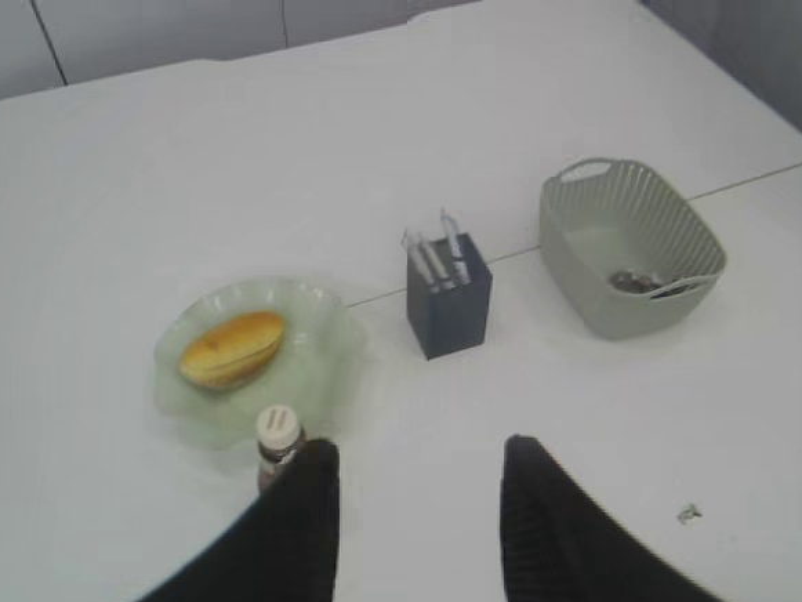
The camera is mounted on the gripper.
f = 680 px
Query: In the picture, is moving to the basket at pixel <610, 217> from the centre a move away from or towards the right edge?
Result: towards
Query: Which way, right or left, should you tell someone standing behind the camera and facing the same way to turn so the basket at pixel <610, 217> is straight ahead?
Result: right
